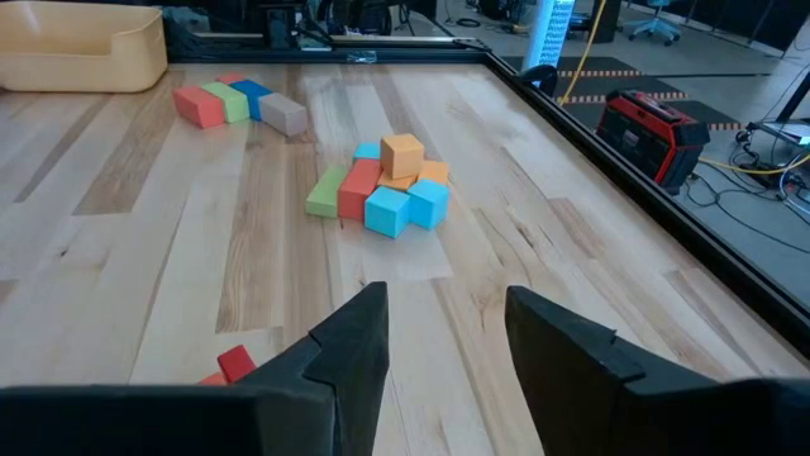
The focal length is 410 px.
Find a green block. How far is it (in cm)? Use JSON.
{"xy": [234, 99], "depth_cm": 49.5}
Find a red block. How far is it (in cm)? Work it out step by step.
Position in the image: (358, 185)
Edges: (342, 182), (371, 193)
Span in the image = sqrt((371 - 342)**2 + (193 - 182)**2) = 31 px
Real span ~ 2.9 cm
Distance from the camera = focal length * real span / span in the image = 410 * 2.9 / 31 = 38.4 cm
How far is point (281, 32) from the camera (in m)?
0.676
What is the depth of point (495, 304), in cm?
30.8
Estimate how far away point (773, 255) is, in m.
1.853
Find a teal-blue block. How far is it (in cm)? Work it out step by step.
Position in the image: (386, 203)
Edges: (364, 203), (407, 219)
Span in the image = sqrt((407 - 364)**2 + (219 - 203)**2) = 46 px
Real span ~ 3.9 cm
Distance from the camera = focal length * real span / span in the image = 410 * 3.9 / 46 = 34.8 cm
